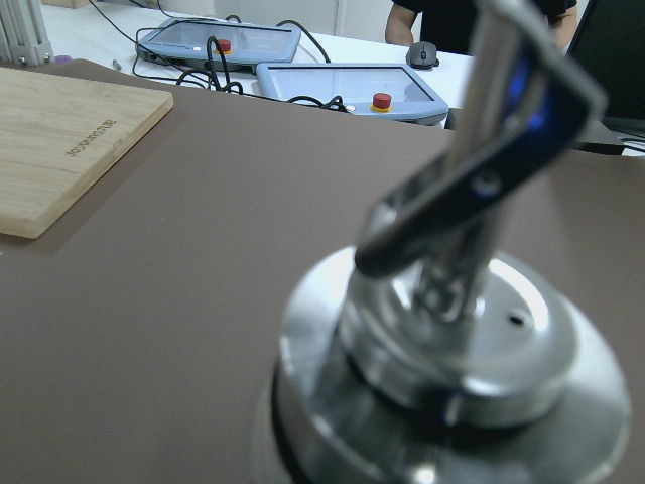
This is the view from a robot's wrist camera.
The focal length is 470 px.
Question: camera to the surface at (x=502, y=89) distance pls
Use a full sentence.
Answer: The range from the camera to the surface at (x=502, y=89) is 4 cm.

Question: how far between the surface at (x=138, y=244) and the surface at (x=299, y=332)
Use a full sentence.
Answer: The segment joining the surface at (x=138, y=244) and the surface at (x=299, y=332) has a length of 29 cm.

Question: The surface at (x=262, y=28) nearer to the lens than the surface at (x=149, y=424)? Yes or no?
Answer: No.

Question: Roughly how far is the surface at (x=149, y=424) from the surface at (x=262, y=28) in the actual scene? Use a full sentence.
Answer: Taking depth into account, the surface at (x=149, y=424) and the surface at (x=262, y=28) are 98 cm apart.

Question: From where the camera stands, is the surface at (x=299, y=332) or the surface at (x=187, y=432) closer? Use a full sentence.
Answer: Looking at the surface at (x=299, y=332) and the surface at (x=187, y=432), what sits nearer the lens is the surface at (x=299, y=332).

